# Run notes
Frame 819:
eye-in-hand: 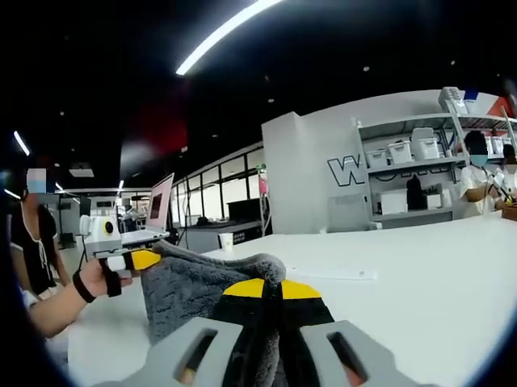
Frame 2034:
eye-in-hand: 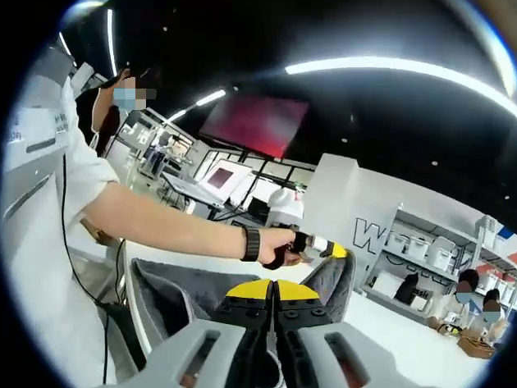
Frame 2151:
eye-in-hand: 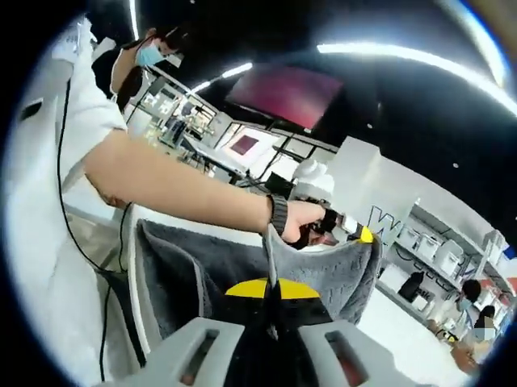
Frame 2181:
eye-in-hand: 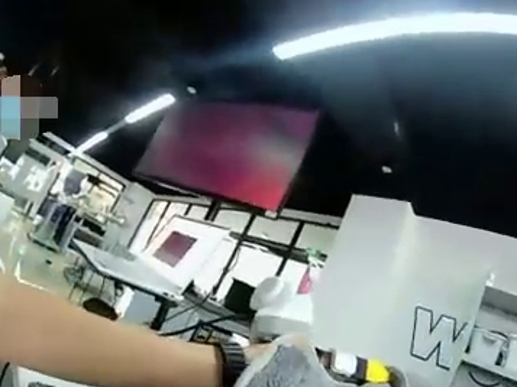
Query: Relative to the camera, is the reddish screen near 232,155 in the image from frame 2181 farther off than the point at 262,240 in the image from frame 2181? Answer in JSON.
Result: {"answer": false}
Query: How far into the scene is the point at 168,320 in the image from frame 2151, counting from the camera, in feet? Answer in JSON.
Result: {"answer_ft": 0.4}
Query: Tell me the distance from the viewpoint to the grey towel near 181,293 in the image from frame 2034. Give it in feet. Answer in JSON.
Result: {"answer_ft": 0.6}
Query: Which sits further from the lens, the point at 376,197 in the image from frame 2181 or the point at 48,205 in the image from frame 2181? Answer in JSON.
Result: {"answer": "point at 48,205 in the image from frame 2181"}
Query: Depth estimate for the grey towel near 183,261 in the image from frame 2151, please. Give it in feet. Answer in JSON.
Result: {"answer_ft": 0.5}
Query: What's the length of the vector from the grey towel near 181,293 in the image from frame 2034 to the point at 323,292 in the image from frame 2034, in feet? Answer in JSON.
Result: {"answer_ft": 0.8}
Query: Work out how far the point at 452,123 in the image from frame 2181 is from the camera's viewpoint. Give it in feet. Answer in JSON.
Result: {"answer_ft": 6.9}
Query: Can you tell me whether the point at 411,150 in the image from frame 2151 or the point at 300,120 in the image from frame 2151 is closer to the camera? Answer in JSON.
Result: {"answer": "point at 300,120 in the image from frame 2151"}
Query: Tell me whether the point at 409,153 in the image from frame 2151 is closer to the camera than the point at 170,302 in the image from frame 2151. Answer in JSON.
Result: {"answer": false}
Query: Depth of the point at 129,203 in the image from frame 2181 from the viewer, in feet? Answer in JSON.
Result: {"answer_ft": 18.9}
